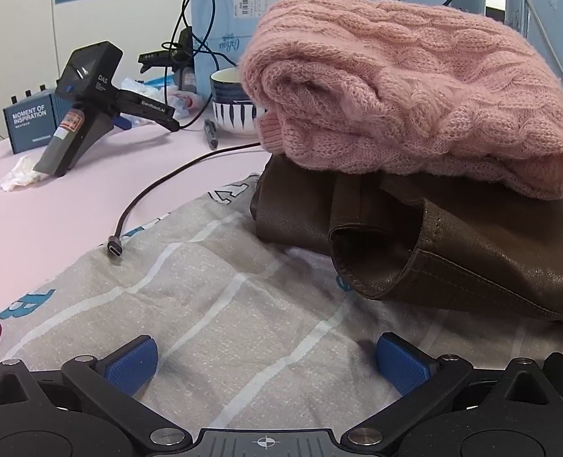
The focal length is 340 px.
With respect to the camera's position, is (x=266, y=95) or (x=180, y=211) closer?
(x=266, y=95)

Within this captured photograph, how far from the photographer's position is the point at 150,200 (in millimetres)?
294

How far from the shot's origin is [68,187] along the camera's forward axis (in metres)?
0.33

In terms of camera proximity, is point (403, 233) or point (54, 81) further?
point (54, 81)

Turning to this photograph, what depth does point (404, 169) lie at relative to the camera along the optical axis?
177 millimetres

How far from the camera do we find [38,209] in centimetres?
29.0

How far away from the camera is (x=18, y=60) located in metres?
1.33

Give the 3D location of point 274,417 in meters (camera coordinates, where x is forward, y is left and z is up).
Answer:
(0.113, 0.002, -0.071)

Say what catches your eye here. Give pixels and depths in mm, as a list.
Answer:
- grey striped printed cloth (221, 292): 166 mm

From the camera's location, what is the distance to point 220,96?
1.370 ft

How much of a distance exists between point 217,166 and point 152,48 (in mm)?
2118

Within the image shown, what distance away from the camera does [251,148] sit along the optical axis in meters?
0.40

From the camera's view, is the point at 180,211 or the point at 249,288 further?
the point at 180,211

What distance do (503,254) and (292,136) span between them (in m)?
0.13

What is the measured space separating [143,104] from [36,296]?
1.074 ft

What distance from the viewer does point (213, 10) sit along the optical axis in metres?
0.46

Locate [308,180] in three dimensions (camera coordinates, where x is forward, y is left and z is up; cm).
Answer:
(19.6, -1.6, 2.8)

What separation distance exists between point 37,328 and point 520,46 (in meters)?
0.33
